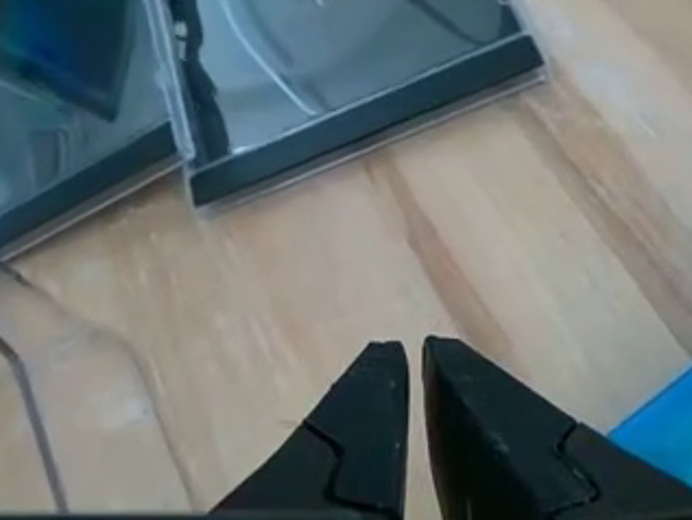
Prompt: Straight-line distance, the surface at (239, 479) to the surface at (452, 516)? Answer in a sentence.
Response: That's roughly 13.2 cm.

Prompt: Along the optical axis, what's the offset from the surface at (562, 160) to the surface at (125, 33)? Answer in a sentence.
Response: The surface at (125, 33) is farther by 7.5 cm.

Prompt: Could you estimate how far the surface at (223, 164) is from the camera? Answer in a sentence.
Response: I'd estimate 24.8 cm.

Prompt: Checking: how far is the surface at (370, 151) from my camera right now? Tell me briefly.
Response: Around 23.4 cm.

